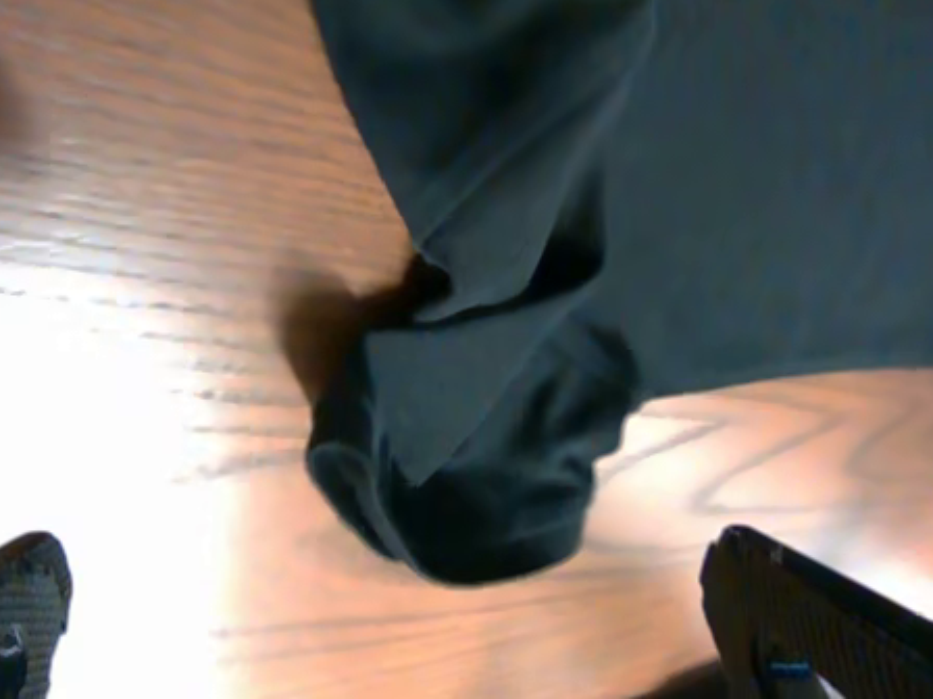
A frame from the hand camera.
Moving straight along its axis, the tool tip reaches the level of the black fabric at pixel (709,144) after 0.158 m.
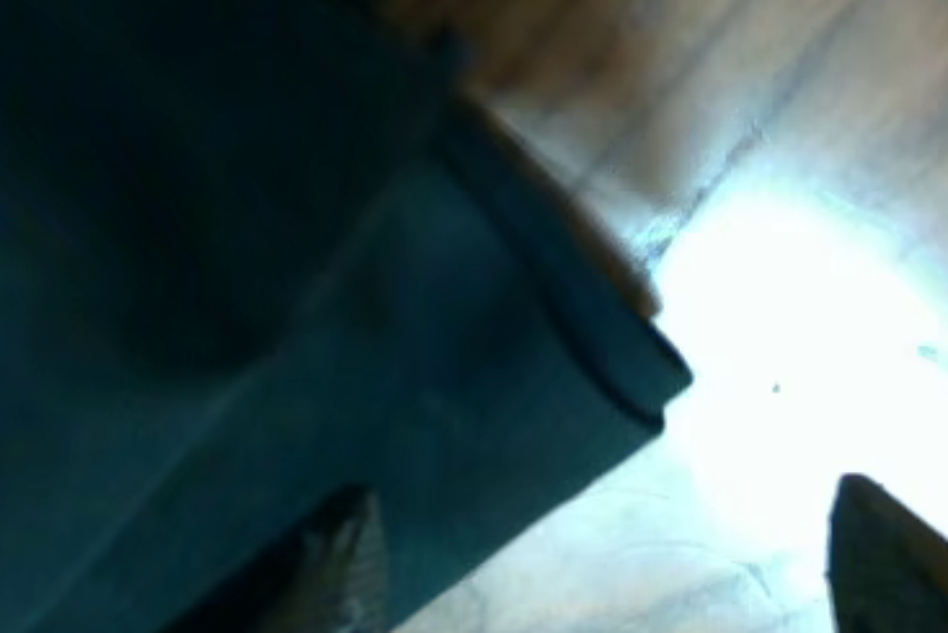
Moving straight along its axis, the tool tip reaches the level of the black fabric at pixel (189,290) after 0.031 m.
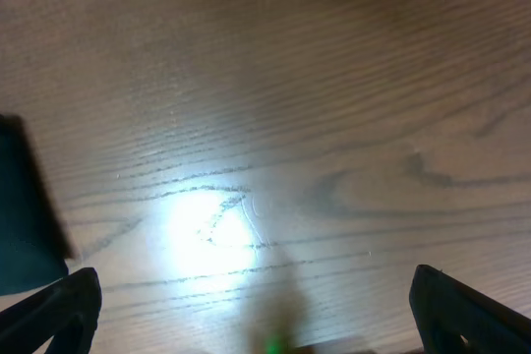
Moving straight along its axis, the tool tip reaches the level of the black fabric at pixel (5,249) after 0.130 m.
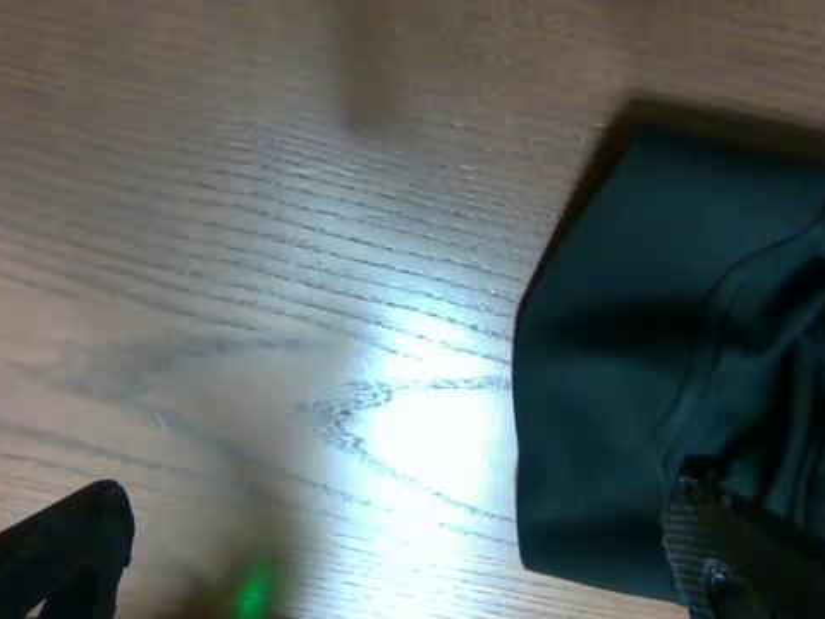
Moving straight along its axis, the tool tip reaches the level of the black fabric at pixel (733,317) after 0.109 m.
